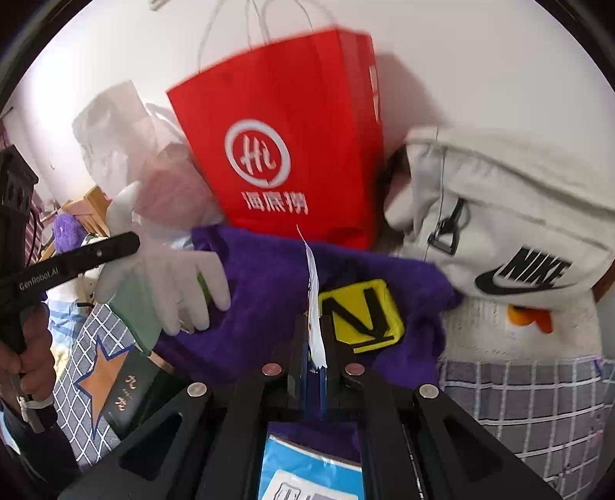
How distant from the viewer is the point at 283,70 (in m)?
0.168

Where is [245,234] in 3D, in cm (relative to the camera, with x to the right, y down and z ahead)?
(-9.3, -2.3, 34.9)

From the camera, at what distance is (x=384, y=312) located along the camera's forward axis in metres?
0.227

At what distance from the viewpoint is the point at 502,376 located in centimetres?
16.1

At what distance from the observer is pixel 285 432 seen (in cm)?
15.4

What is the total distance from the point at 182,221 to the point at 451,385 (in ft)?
1.393

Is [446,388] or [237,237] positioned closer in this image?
[446,388]

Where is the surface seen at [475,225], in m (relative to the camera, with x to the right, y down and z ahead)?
(0.163, -0.026, 0.190)

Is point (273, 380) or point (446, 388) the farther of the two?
point (446, 388)

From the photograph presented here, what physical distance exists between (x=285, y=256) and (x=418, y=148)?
21.2 cm

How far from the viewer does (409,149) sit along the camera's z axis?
209 millimetres

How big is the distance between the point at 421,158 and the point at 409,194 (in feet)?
0.172

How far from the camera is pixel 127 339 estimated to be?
29.7cm

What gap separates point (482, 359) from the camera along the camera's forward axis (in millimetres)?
183

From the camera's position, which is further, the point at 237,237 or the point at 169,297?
the point at 237,237

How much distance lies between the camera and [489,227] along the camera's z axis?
0.588ft

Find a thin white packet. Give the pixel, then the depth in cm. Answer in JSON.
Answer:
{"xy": [314, 292], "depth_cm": 15.2}

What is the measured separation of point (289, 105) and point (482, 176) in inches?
7.42
